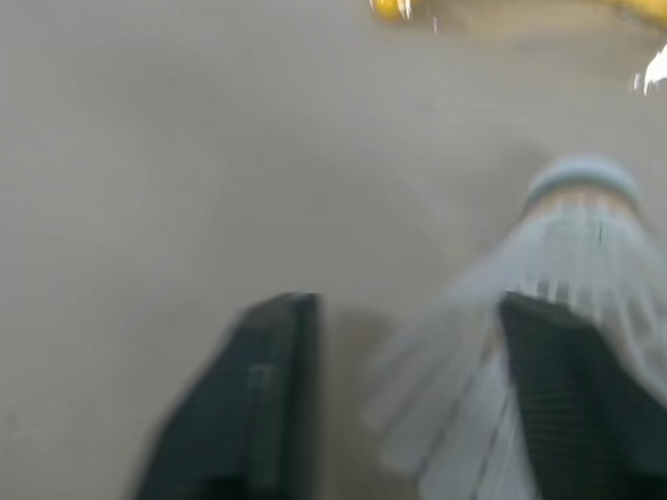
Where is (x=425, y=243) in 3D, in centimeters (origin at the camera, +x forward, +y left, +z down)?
(11.9, -2.1, -0.1)

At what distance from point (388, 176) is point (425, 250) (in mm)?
22

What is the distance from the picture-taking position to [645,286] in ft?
0.354

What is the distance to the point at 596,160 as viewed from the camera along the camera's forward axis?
0.135 meters

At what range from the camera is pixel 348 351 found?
9.9 centimetres

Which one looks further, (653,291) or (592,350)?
(653,291)

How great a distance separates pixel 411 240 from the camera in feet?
0.391

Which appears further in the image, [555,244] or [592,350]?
[555,244]

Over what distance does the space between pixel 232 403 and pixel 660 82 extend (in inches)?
6.71

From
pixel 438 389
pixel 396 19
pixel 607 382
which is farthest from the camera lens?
pixel 396 19

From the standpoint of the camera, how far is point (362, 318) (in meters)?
0.106

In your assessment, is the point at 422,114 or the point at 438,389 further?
the point at 422,114

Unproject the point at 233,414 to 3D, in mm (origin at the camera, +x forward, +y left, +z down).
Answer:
(62, 12, 19)

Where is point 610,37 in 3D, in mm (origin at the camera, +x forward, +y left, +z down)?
(173, -92, -70)

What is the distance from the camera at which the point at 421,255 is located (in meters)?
0.117

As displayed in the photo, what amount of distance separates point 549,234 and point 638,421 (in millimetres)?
58

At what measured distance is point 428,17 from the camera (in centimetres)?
16.7

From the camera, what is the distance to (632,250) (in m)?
0.112

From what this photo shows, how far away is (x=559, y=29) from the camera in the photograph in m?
0.172

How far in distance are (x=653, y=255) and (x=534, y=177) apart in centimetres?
3.3

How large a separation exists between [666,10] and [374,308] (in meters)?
0.147

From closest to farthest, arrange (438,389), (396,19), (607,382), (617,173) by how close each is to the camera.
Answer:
(607,382), (438,389), (617,173), (396,19)
